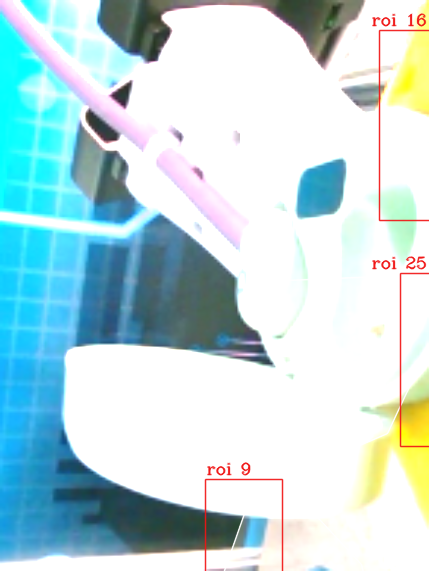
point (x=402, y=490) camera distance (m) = 0.562
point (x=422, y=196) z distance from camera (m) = 0.071
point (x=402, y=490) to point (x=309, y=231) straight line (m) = 0.546
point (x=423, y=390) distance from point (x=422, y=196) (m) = 0.026
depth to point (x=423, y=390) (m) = 0.076
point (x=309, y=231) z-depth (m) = 0.089
